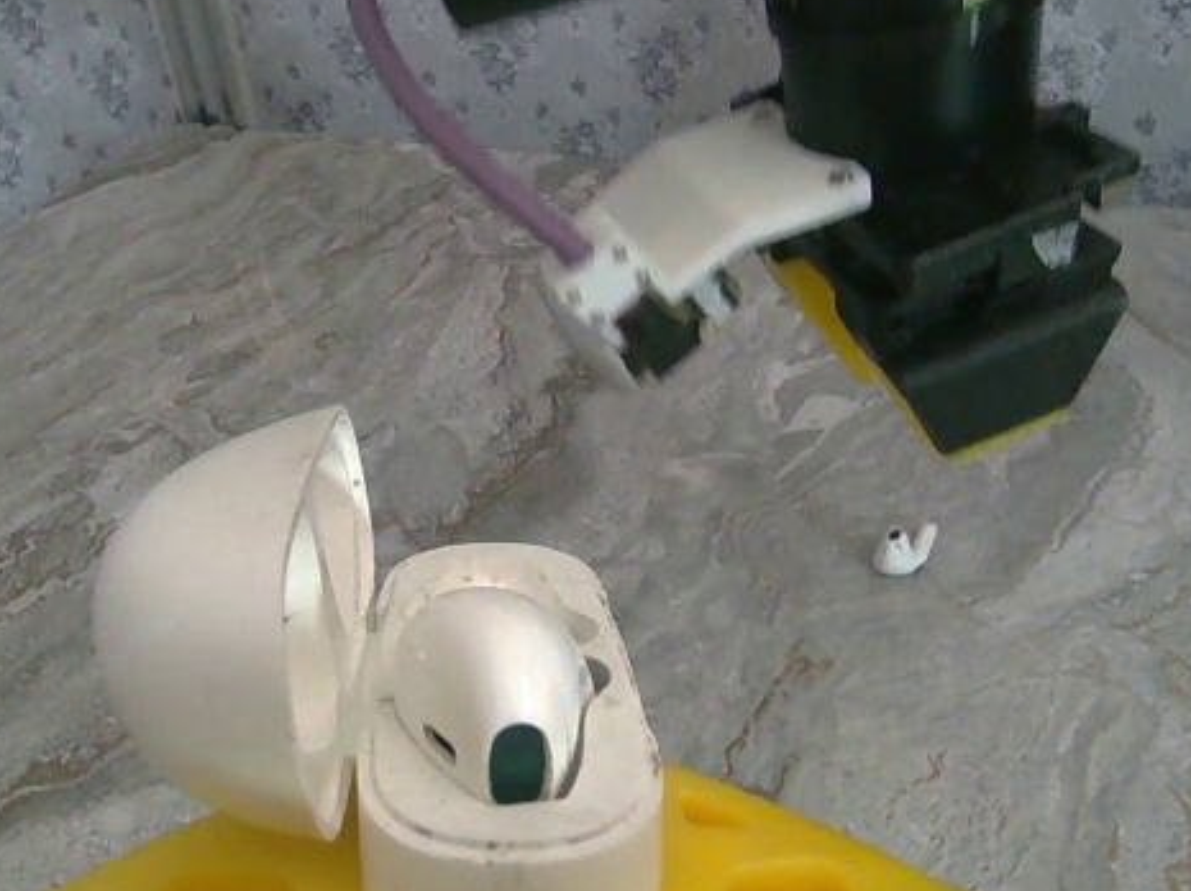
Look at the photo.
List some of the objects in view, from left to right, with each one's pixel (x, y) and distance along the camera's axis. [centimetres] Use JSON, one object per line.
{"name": "white earbud", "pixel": [495, 687], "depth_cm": 6.1}
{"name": "white earbud", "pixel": [900, 554], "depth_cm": 34.6}

